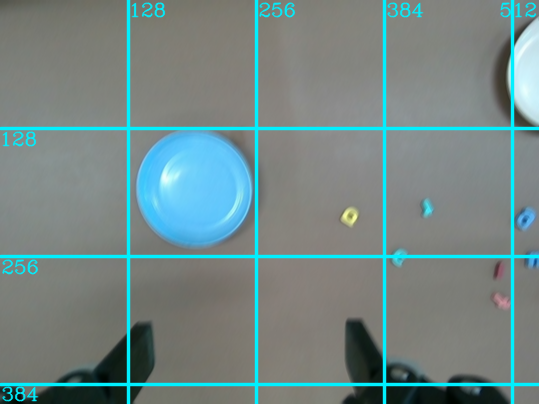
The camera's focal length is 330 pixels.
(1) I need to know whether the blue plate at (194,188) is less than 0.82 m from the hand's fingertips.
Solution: Yes.
